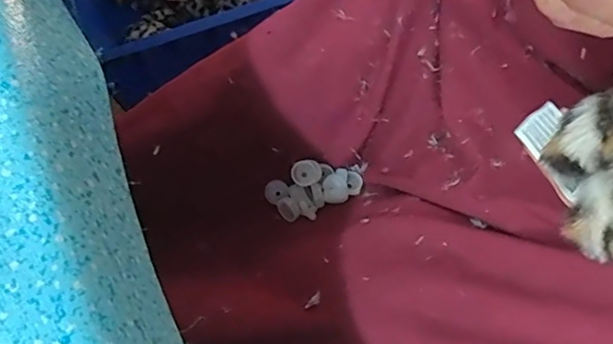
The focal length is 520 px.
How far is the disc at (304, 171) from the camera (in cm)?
34.3
